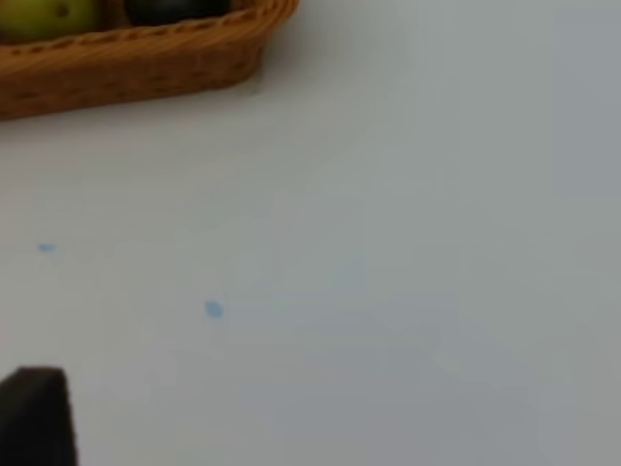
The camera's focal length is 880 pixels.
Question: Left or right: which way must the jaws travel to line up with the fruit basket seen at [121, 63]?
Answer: Left.

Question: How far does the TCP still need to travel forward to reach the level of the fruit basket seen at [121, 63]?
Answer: 39.4 centimeters or so.

